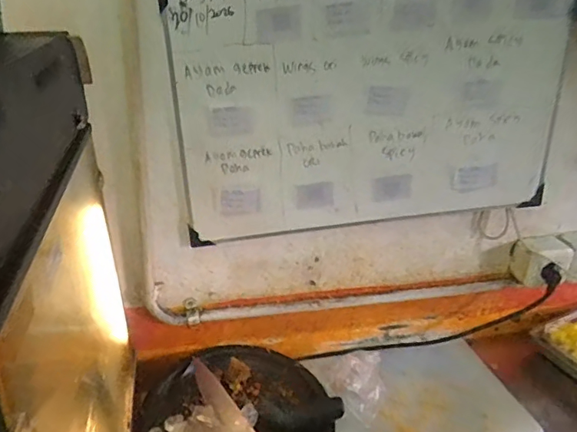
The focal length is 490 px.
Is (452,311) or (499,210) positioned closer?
(499,210)

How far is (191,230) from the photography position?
2.519 feet

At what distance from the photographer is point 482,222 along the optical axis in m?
0.88

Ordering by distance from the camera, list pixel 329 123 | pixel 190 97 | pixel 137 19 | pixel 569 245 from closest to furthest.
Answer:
pixel 137 19
pixel 190 97
pixel 329 123
pixel 569 245

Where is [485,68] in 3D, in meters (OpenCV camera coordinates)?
(0.286, -0.218, 0.751)

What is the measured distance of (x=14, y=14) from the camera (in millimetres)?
576

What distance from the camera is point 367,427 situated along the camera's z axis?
80.9 cm

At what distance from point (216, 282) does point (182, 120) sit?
29.3cm

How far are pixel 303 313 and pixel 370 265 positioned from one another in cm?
14.8

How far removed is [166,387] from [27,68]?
0.62 metres

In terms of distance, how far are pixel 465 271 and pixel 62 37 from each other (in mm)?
795

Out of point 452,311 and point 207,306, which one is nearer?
point 207,306

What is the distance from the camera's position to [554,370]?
0.97 m

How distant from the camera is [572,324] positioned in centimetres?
98.6

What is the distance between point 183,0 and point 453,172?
1.637 feet

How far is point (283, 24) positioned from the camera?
0.65m

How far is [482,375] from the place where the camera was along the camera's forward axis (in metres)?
0.91

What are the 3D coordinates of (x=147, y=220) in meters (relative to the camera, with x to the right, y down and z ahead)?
(-0.222, 0.007, 0.744)

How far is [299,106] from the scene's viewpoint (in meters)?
0.71

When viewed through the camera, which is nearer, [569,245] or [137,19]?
[137,19]

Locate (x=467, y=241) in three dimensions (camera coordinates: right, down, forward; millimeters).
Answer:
(312, 44, 907)

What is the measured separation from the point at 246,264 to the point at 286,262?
7.0 cm

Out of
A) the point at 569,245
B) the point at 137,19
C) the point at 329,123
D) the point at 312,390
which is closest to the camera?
the point at 137,19
